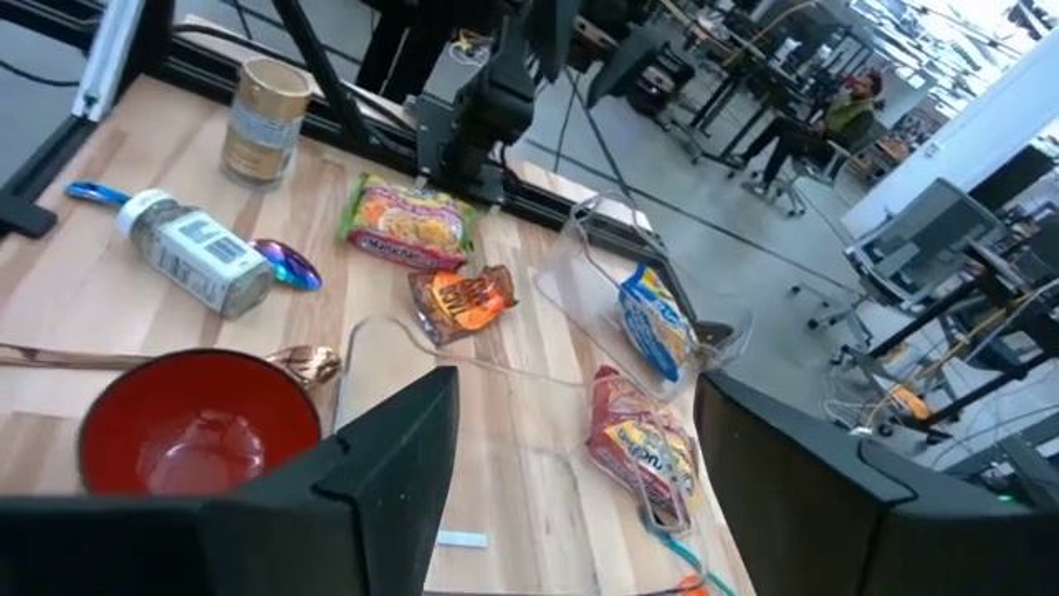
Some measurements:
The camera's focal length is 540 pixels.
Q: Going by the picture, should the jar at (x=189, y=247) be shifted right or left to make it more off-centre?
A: Left.
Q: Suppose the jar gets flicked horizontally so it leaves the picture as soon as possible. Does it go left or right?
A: Left.
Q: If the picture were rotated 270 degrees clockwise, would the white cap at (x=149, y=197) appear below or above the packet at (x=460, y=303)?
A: Below.
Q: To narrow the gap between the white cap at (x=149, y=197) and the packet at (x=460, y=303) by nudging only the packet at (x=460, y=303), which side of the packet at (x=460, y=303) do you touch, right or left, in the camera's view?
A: Right.
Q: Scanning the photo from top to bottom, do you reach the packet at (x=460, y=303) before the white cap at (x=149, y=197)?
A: No.
